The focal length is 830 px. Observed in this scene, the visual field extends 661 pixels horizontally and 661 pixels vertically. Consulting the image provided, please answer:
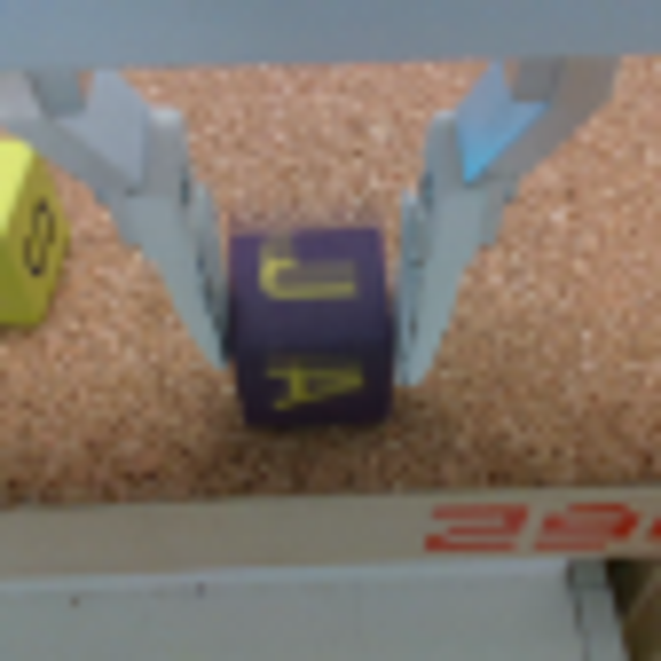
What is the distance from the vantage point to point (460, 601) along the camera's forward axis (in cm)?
27.6

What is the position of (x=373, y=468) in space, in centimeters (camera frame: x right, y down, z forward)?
(0.8, 3.1, 19.0)

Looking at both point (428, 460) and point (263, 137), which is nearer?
point (428, 460)

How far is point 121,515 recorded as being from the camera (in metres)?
0.19

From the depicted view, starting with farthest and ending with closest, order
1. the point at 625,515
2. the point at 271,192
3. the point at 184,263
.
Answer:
the point at 271,192, the point at 625,515, the point at 184,263

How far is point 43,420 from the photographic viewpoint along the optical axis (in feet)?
0.65

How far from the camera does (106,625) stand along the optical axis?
274mm

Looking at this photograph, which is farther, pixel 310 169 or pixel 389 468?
pixel 310 169

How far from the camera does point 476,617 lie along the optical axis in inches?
10.75

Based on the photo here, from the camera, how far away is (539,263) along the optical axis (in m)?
0.23

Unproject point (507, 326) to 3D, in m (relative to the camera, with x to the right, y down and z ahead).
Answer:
(0.044, -0.001, 0.214)

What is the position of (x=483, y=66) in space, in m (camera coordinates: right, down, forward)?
(0.049, -0.090, 0.281)

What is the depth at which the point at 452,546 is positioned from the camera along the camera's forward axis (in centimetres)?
20.7

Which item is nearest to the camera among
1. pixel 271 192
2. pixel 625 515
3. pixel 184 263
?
pixel 184 263

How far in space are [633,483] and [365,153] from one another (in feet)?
0.42

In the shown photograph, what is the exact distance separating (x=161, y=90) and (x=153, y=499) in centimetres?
15.2

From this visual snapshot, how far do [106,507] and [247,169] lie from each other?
0.12m

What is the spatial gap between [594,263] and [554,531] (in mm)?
73

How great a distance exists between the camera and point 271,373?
7.81 inches

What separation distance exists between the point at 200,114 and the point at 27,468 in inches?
5.23

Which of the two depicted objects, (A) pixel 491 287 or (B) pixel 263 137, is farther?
(B) pixel 263 137

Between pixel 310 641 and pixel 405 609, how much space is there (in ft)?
0.11

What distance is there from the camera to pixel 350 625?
0.891 feet
